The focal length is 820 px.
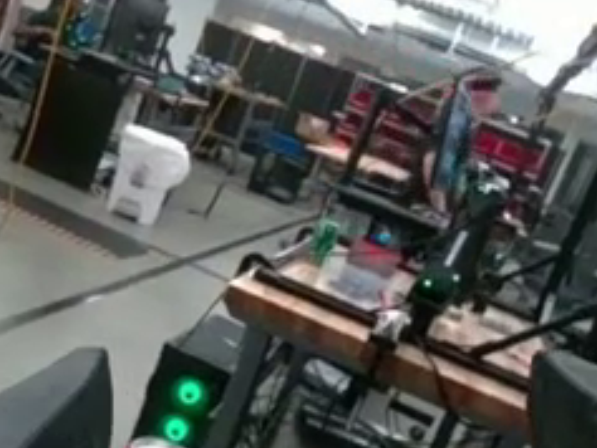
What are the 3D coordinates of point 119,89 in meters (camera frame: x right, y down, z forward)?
(-1.236, -0.922, 5.580)

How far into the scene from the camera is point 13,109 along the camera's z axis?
6386 mm

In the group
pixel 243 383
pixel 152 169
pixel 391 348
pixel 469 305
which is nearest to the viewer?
pixel 391 348

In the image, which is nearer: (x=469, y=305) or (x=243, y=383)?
(x=243, y=383)

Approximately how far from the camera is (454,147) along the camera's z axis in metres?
3.188

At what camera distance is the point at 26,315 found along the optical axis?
135.72 inches

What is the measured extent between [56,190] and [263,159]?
1475 mm

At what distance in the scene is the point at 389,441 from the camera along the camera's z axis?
2.914m

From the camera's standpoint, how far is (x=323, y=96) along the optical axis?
5677mm

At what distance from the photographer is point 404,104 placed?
354.0cm

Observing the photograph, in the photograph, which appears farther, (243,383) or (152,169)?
(152,169)

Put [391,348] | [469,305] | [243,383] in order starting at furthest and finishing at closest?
[469,305]
[243,383]
[391,348]

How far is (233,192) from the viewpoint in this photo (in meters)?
6.223

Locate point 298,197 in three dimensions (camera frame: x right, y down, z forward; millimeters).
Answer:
(-12, -189, 5994)

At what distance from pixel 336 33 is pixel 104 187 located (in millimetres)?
1969

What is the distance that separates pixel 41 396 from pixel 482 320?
204.5cm

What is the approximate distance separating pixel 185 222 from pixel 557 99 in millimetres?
2698

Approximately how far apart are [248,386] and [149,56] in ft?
13.718

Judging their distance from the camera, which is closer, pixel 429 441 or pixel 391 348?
pixel 391 348

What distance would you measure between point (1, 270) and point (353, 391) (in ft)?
6.100

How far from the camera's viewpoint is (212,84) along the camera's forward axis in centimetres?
570.4

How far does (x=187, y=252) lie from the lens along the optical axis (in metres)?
5.398

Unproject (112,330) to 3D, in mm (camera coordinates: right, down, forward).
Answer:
(-849, 486, 3648)
